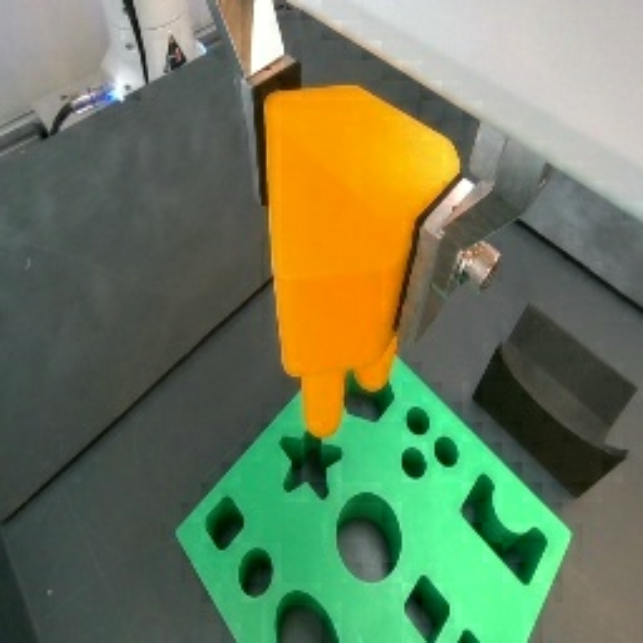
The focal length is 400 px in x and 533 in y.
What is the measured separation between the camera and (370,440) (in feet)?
1.17

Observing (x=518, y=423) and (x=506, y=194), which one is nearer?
(x=506, y=194)

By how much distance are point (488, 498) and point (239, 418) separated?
0.814 ft

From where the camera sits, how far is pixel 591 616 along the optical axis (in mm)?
336

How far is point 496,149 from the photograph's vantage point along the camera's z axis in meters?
0.10

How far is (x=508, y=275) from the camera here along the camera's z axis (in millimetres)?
518

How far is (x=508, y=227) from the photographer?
0.56m

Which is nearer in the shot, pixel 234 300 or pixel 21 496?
pixel 21 496

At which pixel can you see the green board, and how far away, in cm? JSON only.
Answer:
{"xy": [264, 493], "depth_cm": 33.2}

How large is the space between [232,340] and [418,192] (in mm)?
376

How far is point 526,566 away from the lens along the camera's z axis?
33.0cm

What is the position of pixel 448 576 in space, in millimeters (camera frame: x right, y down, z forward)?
(104, 147, 303)

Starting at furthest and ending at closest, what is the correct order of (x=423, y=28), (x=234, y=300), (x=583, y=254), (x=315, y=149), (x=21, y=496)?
(x=583, y=254)
(x=234, y=300)
(x=21, y=496)
(x=315, y=149)
(x=423, y=28)

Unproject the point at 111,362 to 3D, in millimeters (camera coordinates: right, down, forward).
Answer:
(-232, 33, 450)

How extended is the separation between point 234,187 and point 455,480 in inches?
17.21

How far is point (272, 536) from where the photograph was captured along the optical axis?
1.038ft

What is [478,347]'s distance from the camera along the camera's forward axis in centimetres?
46.3

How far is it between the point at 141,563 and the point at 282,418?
0.16 metres
